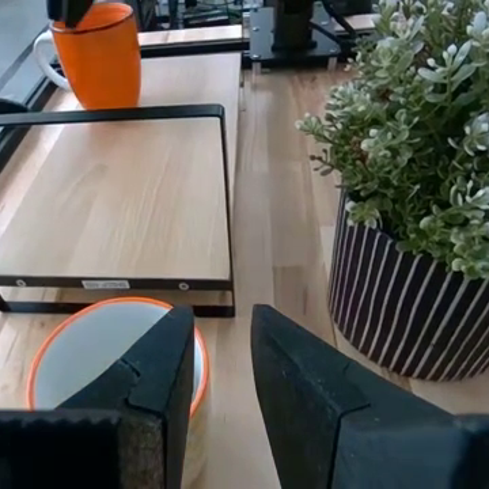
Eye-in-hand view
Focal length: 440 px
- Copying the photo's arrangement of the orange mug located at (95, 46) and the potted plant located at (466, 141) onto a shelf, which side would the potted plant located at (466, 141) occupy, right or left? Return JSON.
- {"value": "right"}
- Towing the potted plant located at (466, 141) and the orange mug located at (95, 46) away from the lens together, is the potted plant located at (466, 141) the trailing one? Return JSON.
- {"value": "yes"}
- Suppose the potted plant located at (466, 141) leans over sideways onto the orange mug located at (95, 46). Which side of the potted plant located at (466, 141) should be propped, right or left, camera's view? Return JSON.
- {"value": "left"}
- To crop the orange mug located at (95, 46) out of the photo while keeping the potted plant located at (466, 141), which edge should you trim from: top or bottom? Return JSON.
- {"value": "top"}
